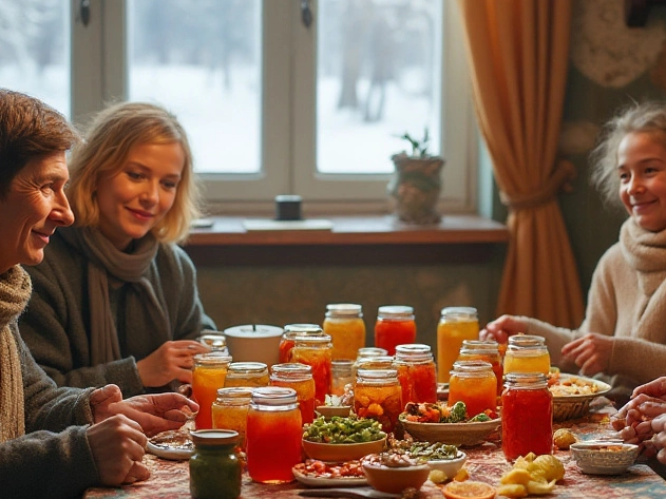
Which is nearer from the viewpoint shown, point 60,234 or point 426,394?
point 426,394

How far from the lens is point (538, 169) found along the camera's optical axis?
12.7 ft

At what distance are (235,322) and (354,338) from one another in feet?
4.65

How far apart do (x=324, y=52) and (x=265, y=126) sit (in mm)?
323

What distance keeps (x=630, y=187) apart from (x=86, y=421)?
144 centimetres

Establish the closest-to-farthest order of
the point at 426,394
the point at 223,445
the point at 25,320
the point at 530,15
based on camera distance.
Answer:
the point at 223,445 < the point at 426,394 < the point at 25,320 < the point at 530,15

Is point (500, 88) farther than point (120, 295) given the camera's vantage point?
Yes

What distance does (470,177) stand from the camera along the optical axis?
13.9 feet

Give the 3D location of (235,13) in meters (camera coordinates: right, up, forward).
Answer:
(-0.33, 0.80, 4.10)

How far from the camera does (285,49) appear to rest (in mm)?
4088

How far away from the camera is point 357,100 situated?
416 centimetres

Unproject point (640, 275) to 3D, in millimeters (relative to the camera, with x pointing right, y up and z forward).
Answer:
(752, -65, 2949)

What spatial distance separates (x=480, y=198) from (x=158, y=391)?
5.71 feet

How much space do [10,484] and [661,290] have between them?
161 cm

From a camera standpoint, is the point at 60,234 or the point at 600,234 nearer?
the point at 60,234

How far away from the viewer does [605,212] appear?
3.99 metres

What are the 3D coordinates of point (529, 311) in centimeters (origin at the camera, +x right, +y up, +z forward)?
(63, -20, 390)

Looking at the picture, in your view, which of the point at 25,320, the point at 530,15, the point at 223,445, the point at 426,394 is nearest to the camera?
the point at 223,445

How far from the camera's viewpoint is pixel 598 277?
10.5 feet

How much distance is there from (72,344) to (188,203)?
456mm

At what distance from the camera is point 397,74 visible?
13.7 ft

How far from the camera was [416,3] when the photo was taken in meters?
4.13

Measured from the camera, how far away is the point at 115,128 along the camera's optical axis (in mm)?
2905
